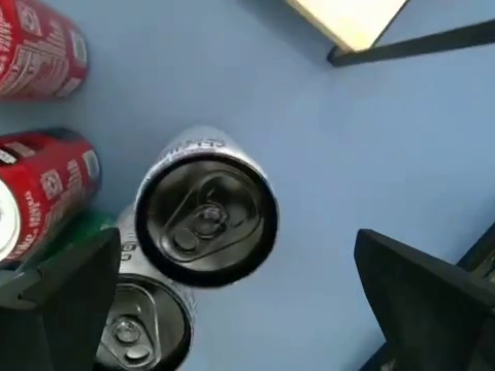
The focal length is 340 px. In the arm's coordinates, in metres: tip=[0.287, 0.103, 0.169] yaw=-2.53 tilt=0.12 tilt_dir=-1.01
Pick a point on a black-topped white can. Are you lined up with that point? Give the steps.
Black-topped white can: pixel (204, 222)
Where the gripper would land: (238, 221)
Error right in the image ≈ -0.014 m
Error up in the image ≈ 0.000 m
Image right, in the arm's axes = (cos(yaw), sin(yaw)) = (cos(-2.53), sin(-2.53)) = (-0.819, -0.574)
Image up, in the arm's axes = (-sin(yaw), cos(yaw)) = (0.574, -0.819)
Move = error right · image right + error up · image up = -0.014 · (-0.819, -0.574) + 0.000 · (0.574, -0.819) = (0.011, 0.008) m
New position = tip + move = (0.287, 0.103) + (0.011, 0.008) = (0.298, 0.111) m
Length of the move = √(0.011² + 0.008²) = 0.014 m
Lined up (within 0.02 m)? 0.014 < 0.02, so yes
